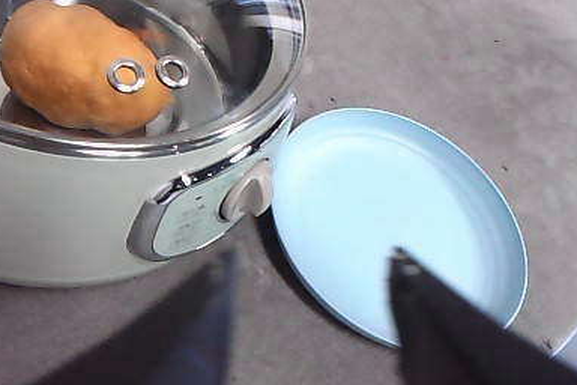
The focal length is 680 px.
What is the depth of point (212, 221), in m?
0.361
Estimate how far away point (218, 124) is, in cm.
32.7
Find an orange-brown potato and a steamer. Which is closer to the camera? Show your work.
Orange-brown potato: at (80, 66), depth ≈ 35.1 cm
Steamer: at (15, 200), depth ≈ 30.4 cm
Depths: 30.4 < 35.1
Closer: steamer
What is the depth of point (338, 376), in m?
0.409
